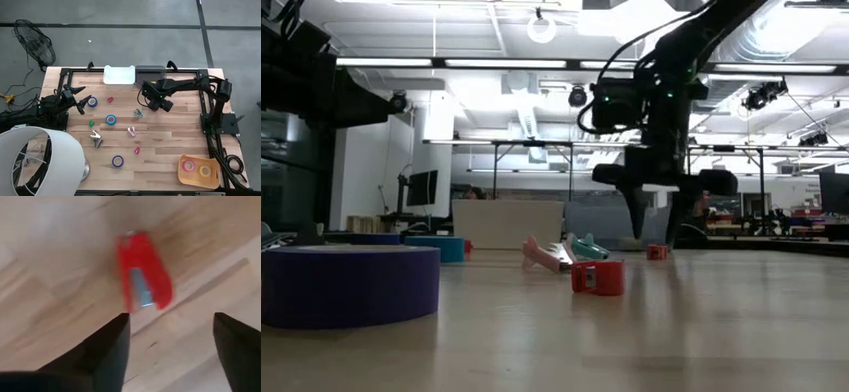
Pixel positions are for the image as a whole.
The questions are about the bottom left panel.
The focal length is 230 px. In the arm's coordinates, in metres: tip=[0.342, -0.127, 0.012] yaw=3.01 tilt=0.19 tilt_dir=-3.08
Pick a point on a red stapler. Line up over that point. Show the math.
Red stapler: pixel (143, 271)
Going straight down, the gripper lands at: (164, 301)
Offset right in the image ≈ -0.014 m
Offset up in the image ≈ 0.023 m
Image right, in the arm's axes = (cos(yaw), sin(yaw)) = (cos(3.01), sin(3.01)) = (-0.991, 0.131)
Image up, in the arm's axes = (-sin(yaw), cos(yaw)) = (-0.131, -0.991)
Move = offset right × image right + offset up × image up = -0.014 × (-0.991, 0.131) + 0.023 × (-0.131, -0.991) = (0.011, -0.025) m
New position = tip + move = (0.342, -0.127) + (0.011, -0.025) = (0.353, -0.152) m
Distance to move = √(0.011² + (-0.025)²) = 0.027 m
Lined up already (within 0.02 m)? 0.027 ≥ 0.02, so no
